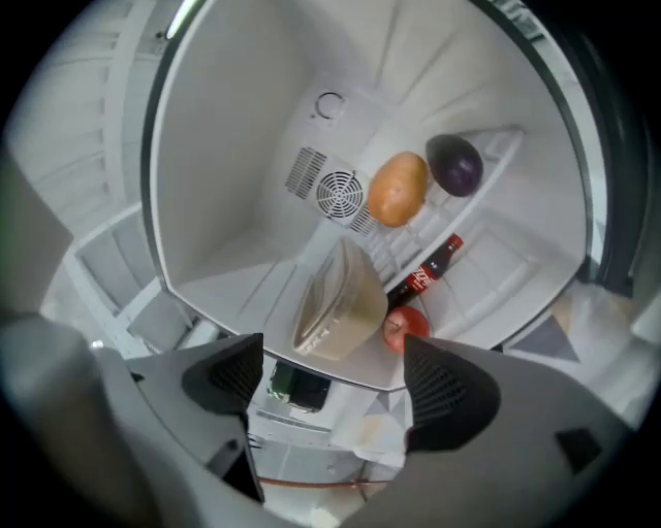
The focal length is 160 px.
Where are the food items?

They are inside a small, white fridge-like compartment with a vent.

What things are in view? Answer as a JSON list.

["orange-brown rounded produce", "dark purple produce", "cola bottle", "red apple", "lidded container", "round vent", "gripper fingers"]

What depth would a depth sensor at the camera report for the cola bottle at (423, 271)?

26.6 cm

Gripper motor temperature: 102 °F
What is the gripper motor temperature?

The gripper motor temperature is 102 °F.

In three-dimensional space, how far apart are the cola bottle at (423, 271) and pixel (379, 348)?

17.7 cm

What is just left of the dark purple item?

An orange-brown, rounded fruit or vegetable

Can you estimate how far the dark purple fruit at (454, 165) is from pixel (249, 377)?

19.1 cm

